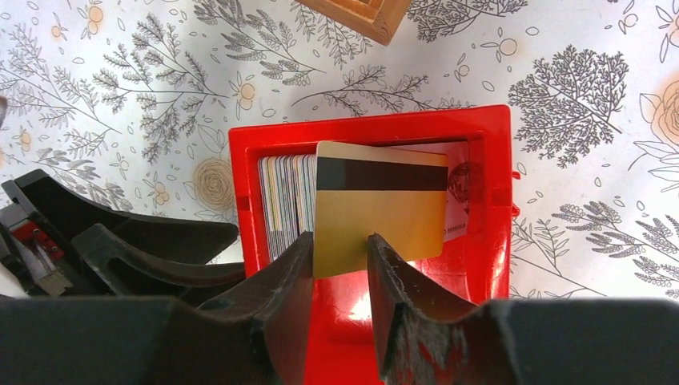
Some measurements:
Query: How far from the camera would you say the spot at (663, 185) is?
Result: Approximately 0.183 m
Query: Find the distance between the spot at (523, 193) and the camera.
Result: Approximately 0.202 m
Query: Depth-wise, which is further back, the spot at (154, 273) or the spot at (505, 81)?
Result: The spot at (505, 81)
